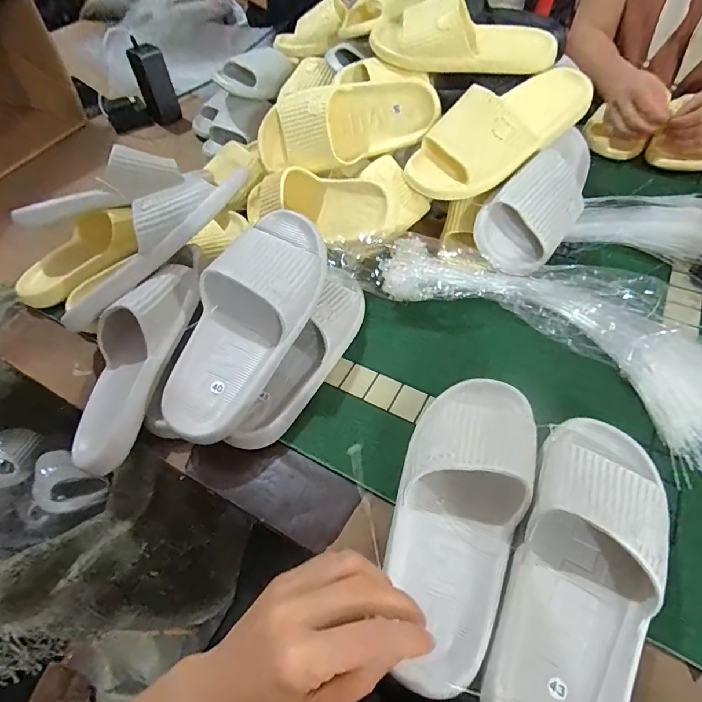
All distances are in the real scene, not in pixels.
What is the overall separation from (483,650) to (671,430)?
0.899 feet

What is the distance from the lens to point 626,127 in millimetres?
706

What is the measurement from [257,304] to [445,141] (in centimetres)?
33.0

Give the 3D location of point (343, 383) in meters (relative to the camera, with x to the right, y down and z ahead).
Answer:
(-0.009, 0.036, 0.493)

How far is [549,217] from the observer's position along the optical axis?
564mm

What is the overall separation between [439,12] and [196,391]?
22.48 inches

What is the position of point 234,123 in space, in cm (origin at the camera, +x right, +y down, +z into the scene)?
(-21.2, -41.3, 79.8)

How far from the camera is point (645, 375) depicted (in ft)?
1.480

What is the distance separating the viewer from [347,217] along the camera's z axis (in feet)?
1.925

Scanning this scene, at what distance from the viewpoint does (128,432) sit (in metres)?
0.430

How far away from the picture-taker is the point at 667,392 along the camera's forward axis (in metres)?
0.437

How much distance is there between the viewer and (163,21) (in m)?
1.219

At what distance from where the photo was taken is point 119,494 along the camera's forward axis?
68.7 centimetres

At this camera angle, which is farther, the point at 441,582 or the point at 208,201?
the point at 208,201

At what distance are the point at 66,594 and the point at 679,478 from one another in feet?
2.203

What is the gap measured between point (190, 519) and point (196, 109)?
3.016ft

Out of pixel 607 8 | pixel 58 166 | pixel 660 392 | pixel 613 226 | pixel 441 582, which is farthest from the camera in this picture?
pixel 58 166

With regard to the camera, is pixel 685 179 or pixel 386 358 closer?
pixel 386 358

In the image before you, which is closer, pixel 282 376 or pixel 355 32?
pixel 282 376

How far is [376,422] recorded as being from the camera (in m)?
0.459

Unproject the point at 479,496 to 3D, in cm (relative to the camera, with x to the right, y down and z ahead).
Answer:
(11.7, 13.3, 40.0)

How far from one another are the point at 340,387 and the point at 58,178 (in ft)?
3.148

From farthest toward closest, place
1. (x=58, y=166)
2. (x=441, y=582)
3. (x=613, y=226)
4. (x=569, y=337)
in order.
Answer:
1. (x=58, y=166)
2. (x=613, y=226)
3. (x=569, y=337)
4. (x=441, y=582)
